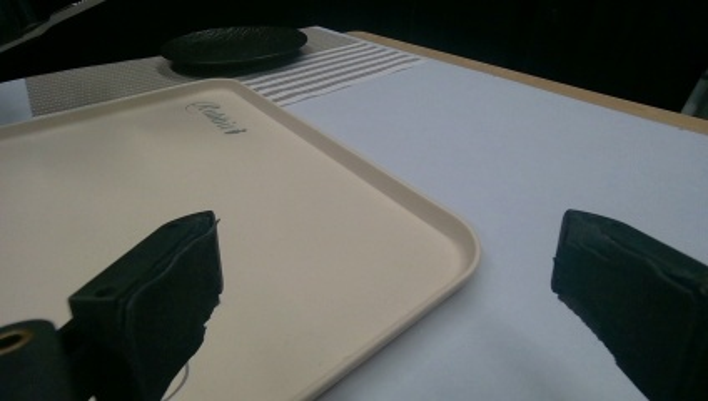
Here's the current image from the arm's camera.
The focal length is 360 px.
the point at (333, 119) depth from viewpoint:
0.364 m
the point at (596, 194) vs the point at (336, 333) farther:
the point at (596, 194)
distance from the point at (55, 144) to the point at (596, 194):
0.447 m
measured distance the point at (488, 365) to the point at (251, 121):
0.293 m
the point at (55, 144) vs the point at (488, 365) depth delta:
0.161 m
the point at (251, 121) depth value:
0.355 m
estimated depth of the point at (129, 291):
0.057 m
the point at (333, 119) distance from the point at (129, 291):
0.322 m
